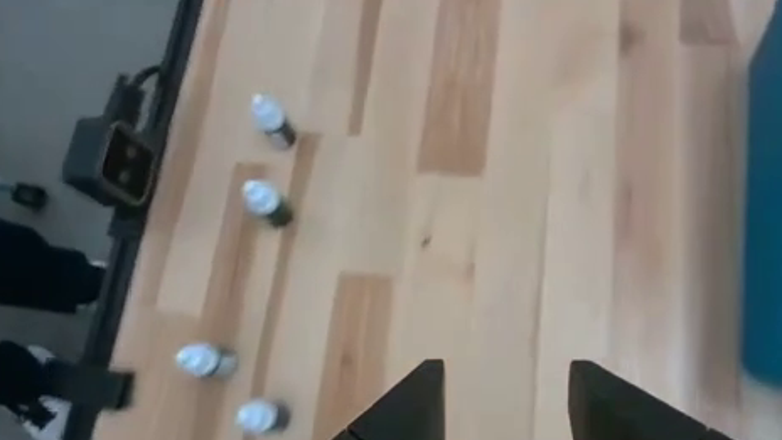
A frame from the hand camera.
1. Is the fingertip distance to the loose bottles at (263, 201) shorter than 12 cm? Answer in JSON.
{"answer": false}
